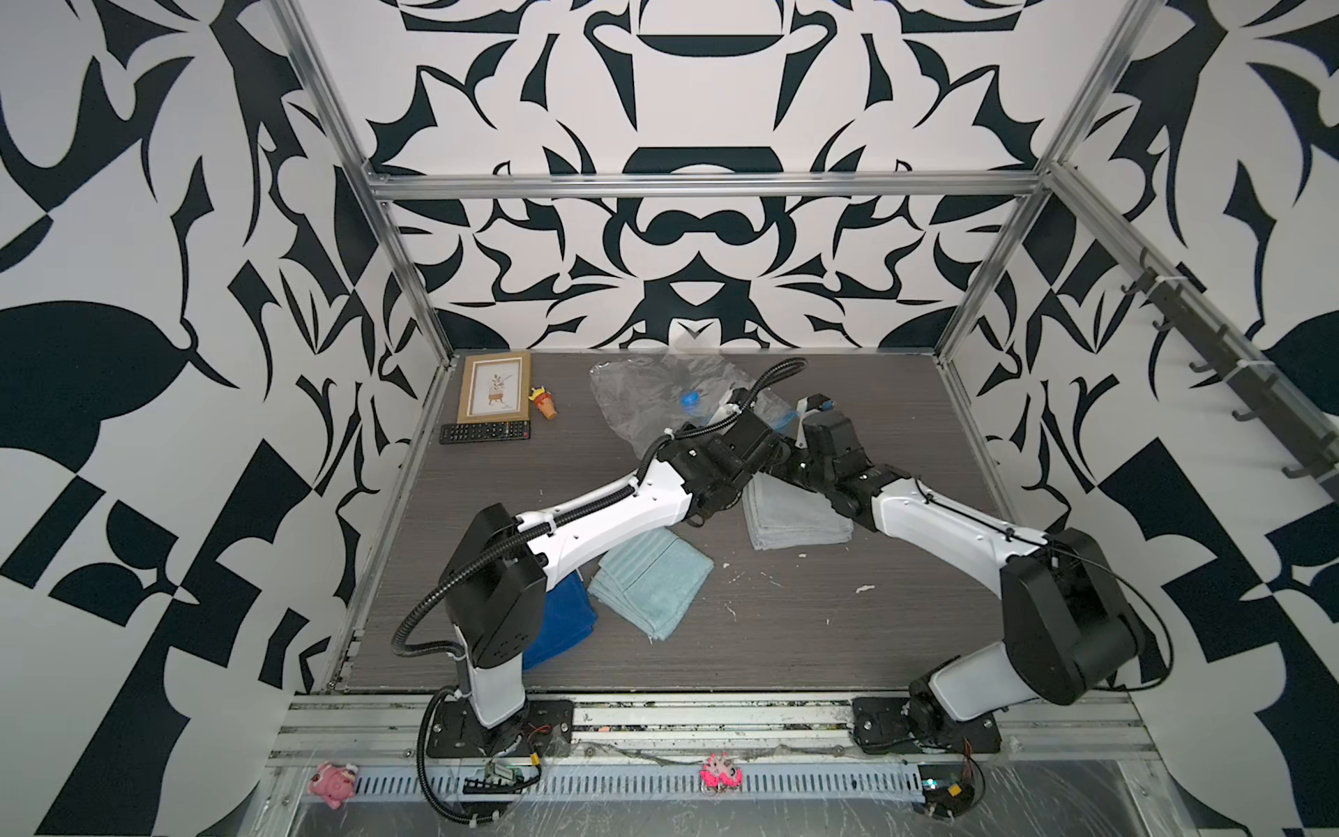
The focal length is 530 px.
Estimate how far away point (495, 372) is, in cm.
116.9
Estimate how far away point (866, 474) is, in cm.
67.3
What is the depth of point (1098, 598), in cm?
45.7
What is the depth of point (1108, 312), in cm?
81.7
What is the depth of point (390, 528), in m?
1.003
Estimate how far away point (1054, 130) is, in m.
0.887
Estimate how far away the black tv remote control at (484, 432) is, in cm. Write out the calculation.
Edge pixels: (437, 435), (531, 429)
Actual size ≈ 18.2 cm
Apparent size = sqrt((531 - 437)^2 + (435 - 429)^2) = 94 px
Distance = focal length * actual size / apparent size = 530 * 18.2 / 94 = 102.6 cm
